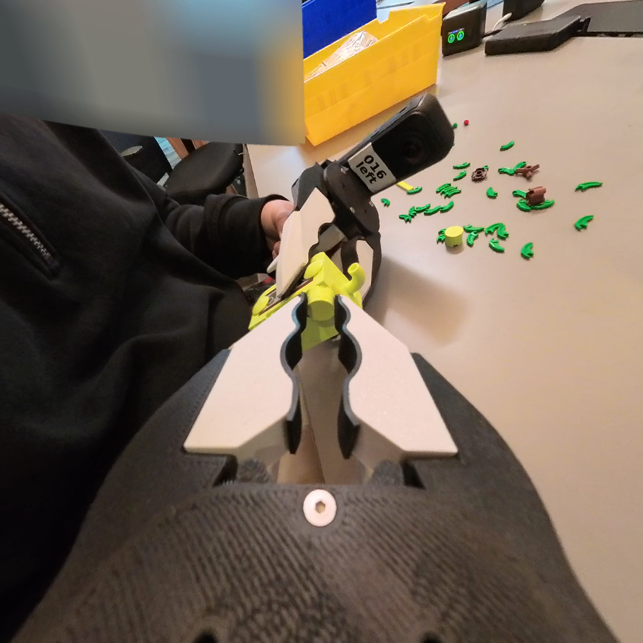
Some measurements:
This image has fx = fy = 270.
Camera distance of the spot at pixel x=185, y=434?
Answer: The depth is 2.6 in.
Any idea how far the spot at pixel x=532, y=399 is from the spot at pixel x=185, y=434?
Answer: The distance is about 7.9 in.
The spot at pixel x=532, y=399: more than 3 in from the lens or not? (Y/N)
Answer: Y.
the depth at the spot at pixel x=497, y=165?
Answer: About 12.6 in.
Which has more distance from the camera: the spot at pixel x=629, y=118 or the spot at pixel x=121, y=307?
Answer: I'd go with the spot at pixel x=629, y=118.
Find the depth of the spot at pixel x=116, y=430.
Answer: About 6.8 in.
